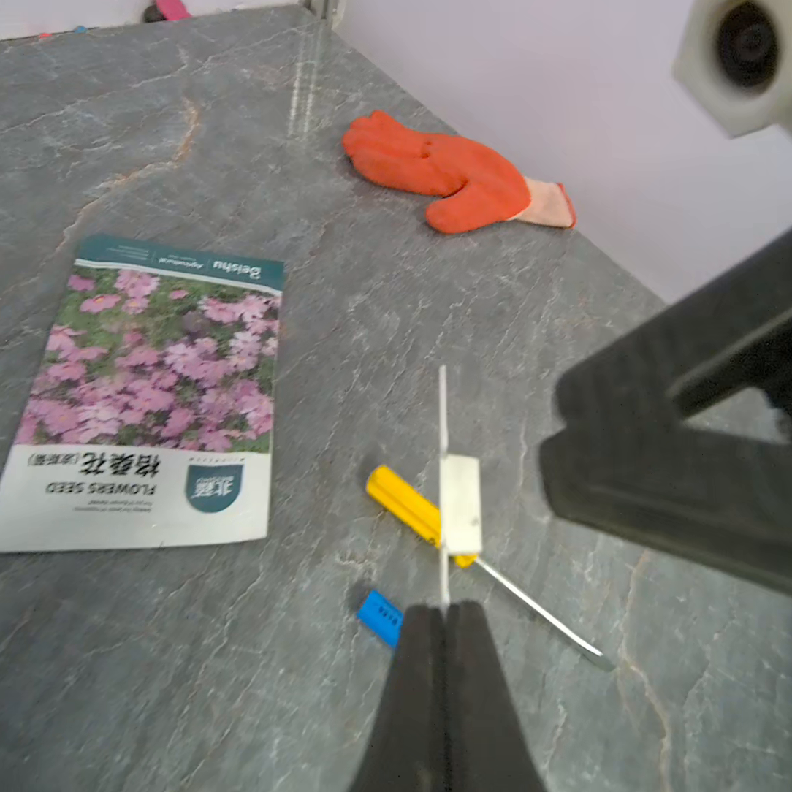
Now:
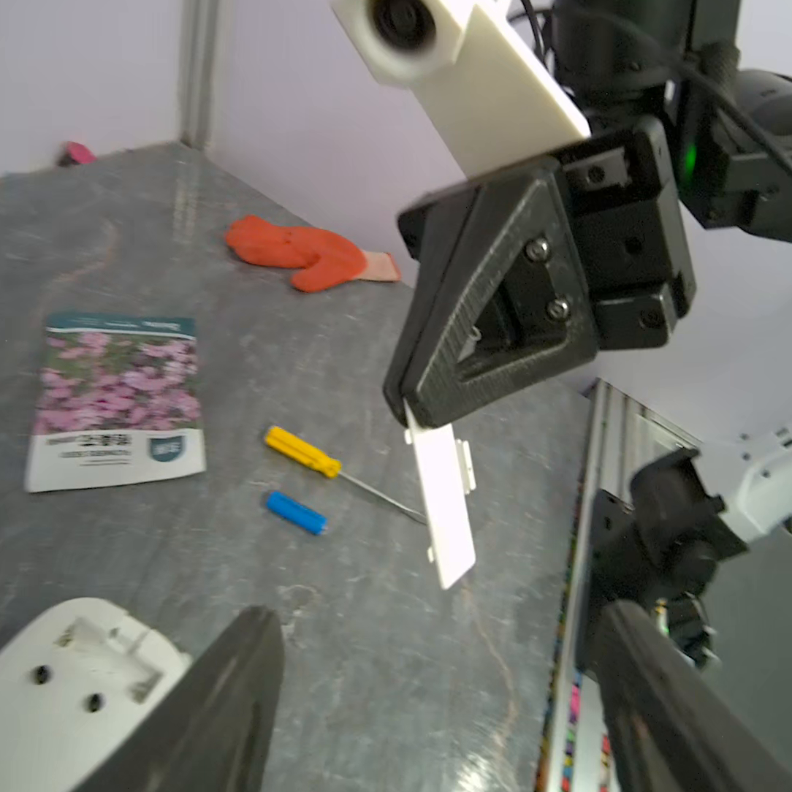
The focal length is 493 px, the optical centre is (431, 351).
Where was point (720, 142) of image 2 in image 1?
moved
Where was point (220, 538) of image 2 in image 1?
[275, 671]
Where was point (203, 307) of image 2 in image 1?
[300, 245]
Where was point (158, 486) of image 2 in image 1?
[191, 556]
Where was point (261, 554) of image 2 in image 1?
[339, 711]
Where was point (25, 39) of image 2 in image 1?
out of view
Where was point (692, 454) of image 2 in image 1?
moved
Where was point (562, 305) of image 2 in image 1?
moved
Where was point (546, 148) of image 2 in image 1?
moved
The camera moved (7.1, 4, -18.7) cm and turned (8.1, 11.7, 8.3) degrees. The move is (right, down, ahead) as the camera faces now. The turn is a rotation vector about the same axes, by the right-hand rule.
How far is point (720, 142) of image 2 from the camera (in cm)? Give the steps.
Match in image 1: it moved, so can't triangulate
Estimated depth ≈ 19.2 cm
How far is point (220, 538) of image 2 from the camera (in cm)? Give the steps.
Match in image 1: (275, 671)
Lens distortion: small, but non-square pixels can throw off triangulation
Estimated depth ≈ 36.4 cm
